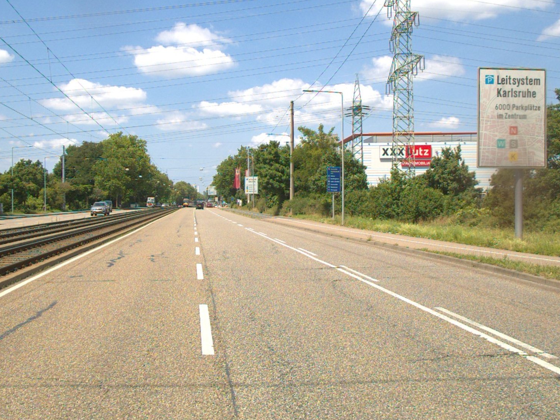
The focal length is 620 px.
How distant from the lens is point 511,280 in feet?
40.9

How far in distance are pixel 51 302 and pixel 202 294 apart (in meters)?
2.41

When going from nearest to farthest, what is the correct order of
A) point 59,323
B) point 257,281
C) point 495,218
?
point 59,323 < point 257,281 < point 495,218

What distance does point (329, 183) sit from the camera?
155 ft

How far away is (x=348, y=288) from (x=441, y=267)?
467 cm

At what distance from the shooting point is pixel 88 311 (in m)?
8.64

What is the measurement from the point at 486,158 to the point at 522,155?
1.28 m

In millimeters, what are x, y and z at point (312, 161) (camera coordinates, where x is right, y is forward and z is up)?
(3207, 61717, 4616)

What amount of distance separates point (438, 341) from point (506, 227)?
20181 millimetres

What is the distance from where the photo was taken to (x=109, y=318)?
8.15m

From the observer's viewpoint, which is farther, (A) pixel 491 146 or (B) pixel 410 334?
(A) pixel 491 146

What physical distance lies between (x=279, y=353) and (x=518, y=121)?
56.7 ft

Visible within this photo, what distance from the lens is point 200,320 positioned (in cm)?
805

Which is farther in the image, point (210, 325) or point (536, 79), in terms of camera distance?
point (536, 79)

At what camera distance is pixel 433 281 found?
12.3 meters

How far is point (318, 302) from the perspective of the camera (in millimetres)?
9598

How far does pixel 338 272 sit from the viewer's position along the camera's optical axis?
13.7 meters

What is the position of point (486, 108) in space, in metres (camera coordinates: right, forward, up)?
(6.60, 20.05, 3.10)

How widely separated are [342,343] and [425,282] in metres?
5.63

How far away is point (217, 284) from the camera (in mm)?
11603

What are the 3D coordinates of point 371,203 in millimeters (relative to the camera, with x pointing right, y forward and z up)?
(6460, 43844, 414)

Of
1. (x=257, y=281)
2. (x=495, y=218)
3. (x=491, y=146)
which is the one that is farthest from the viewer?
(x=495, y=218)

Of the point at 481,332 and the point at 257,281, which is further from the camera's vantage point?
the point at 257,281
